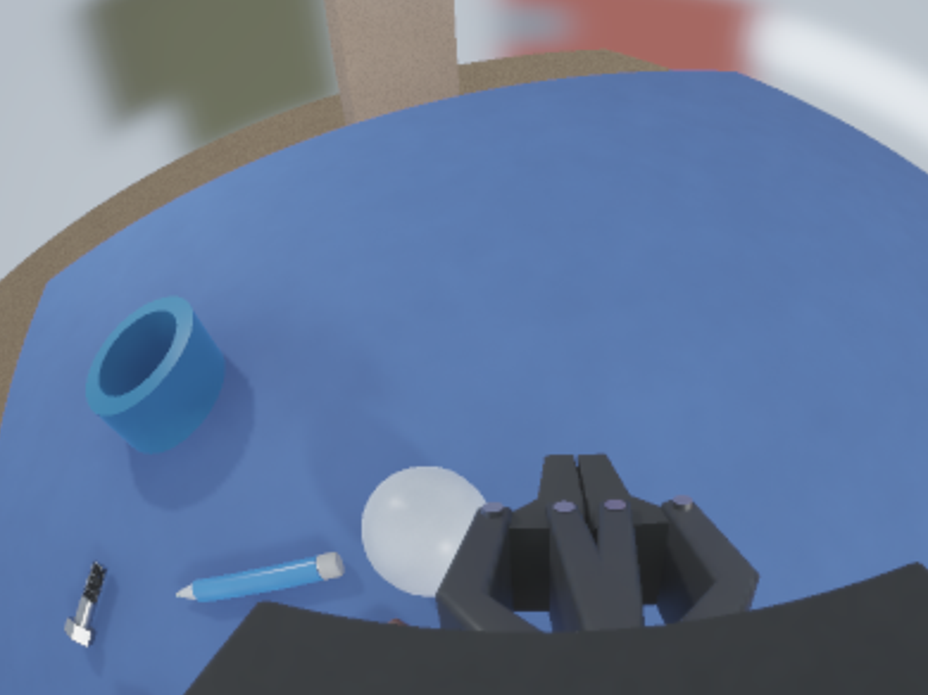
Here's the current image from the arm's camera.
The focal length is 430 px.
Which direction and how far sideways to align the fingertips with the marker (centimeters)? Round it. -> 14 cm left
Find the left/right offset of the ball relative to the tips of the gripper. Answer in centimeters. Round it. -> 5 cm left
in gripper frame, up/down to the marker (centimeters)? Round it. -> 7 cm down
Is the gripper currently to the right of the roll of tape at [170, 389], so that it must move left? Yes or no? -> yes
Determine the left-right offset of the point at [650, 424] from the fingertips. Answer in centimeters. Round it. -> 5 cm right
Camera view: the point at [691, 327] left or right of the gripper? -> right
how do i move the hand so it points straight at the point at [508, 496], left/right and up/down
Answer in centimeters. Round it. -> 3 cm left / 4 cm down
